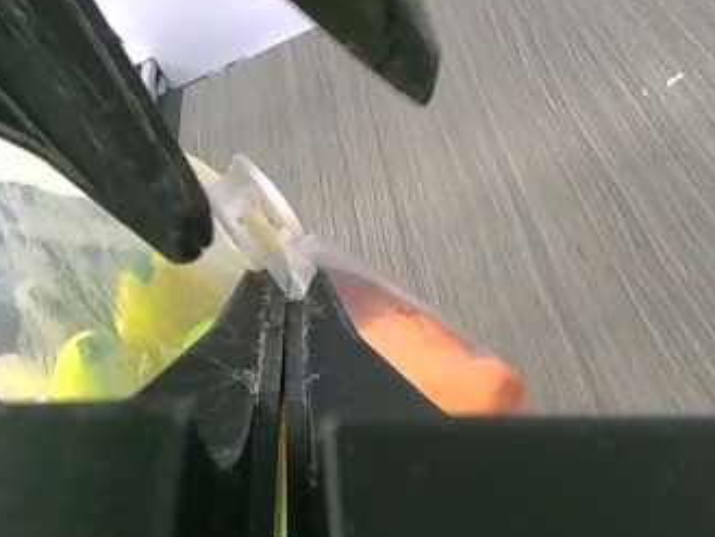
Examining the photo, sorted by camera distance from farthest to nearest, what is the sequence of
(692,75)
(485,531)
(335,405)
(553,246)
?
(692,75), (553,246), (335,405), (485,531)

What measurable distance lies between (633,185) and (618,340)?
9.5 cm

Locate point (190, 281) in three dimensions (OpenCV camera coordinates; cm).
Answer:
(-3.3, 0.2, 16.9)

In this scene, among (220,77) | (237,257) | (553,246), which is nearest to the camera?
(237,257)

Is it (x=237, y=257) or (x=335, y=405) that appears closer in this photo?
(x=335, y=405)

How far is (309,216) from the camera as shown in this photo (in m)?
0.535

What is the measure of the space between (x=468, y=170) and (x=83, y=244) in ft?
1.121

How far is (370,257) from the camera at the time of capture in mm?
487

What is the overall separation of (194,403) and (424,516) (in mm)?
55

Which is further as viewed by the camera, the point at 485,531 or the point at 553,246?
the point at 553,246

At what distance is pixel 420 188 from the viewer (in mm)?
509

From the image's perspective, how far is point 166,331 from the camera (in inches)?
6.98

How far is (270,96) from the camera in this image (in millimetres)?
650

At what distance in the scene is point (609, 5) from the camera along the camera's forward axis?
1.790 feet

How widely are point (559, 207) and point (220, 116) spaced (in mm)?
313

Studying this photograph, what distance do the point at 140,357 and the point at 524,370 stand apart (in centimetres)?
24.8

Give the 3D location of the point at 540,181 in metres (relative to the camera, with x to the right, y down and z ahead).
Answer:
(0.099, -0.048, 0.470)

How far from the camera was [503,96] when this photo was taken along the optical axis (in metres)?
0.532

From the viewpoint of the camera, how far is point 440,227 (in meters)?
0.479

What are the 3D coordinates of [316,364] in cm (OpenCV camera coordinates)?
(-0.5, 1.0, 9.7)

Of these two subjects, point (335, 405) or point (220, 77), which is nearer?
point (335, 405)

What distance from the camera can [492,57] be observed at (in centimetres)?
56.4

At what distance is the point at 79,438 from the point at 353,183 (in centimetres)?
50.7
